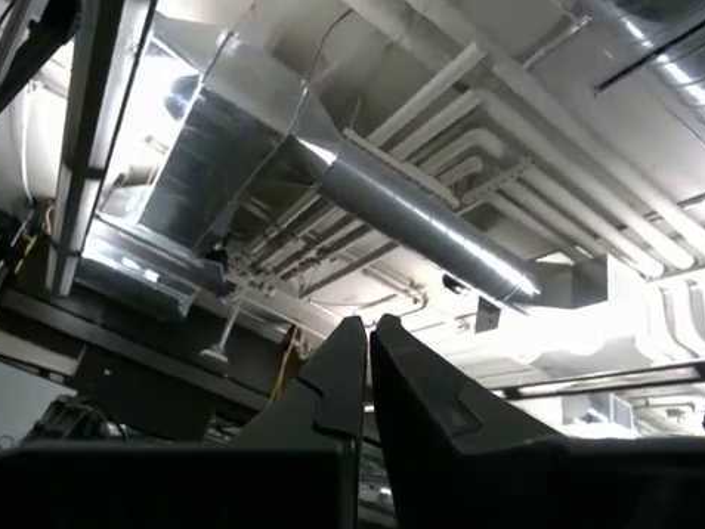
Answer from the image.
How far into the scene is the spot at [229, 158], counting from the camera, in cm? roughly 226.9 cm
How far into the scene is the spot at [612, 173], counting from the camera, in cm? roughly 219.6 cm
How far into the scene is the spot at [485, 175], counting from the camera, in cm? roughly 247.6 cm
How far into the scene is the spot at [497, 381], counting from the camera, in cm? roughly 366.9 cm
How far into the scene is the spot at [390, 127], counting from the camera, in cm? roughly 230.6 cm
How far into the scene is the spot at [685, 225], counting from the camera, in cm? roughly 235.5 cm
